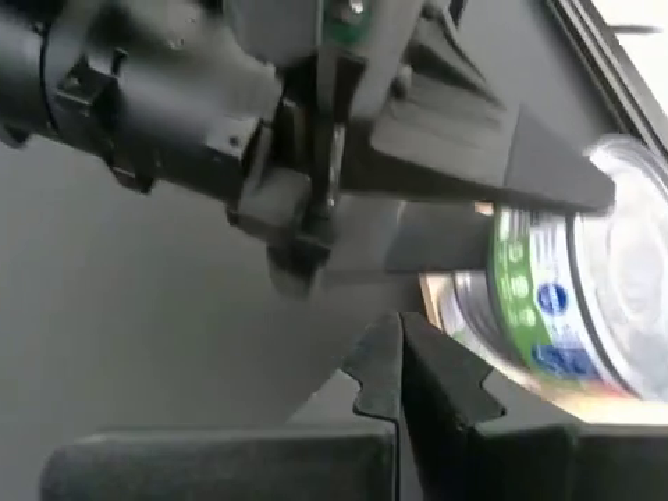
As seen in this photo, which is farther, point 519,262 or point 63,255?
point 63,255

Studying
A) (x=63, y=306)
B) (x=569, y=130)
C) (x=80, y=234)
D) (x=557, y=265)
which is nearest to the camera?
(x=557, y=265)

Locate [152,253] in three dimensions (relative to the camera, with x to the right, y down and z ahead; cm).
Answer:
(-10.7, 0.2, 27.2)

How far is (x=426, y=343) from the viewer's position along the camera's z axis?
0.283 ft

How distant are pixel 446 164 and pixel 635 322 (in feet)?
0.26

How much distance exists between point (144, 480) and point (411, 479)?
21.4cm

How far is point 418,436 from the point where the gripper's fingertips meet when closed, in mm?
32

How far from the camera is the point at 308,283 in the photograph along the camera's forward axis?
18.8 centimetres

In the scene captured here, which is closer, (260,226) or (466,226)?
(260,226)

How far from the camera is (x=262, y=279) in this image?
0.883 feet

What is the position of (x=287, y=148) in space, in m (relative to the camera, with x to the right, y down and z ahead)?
(-0.013, -0.028, 0.126)

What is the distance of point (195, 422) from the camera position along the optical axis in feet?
0.74

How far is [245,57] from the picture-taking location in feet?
0.38

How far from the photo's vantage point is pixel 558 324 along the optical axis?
127 millimetres

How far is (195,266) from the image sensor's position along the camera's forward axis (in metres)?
0.27

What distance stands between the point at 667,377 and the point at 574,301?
3.8cm

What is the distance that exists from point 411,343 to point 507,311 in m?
0.07

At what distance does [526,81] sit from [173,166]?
348 mm

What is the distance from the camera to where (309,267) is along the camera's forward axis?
0.572ft

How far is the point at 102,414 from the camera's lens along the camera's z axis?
22.6cm

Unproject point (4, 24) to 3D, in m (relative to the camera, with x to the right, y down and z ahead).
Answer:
(-0.086, -0.059, 0.120)

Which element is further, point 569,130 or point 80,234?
point 569,130

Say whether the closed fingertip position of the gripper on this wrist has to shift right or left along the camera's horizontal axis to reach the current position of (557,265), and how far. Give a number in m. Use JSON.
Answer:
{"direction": "right", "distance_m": 0.048}

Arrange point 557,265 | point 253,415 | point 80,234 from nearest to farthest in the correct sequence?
point 557,265 → point 253,415 → point 80,234

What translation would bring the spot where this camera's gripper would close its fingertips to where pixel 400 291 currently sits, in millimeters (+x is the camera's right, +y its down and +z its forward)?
(25, 6, 163)

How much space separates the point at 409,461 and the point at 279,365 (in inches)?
3.28

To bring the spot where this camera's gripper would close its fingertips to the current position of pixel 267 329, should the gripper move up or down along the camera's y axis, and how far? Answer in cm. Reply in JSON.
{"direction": "down", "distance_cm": 2.5}
